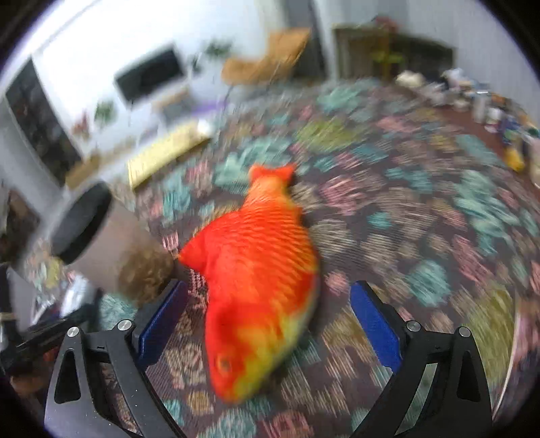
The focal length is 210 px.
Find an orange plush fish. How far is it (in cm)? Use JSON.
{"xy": [260, 273], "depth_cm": 13.8}
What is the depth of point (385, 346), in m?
0.065
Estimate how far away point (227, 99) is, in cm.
204.1
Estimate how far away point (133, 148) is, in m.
2.042
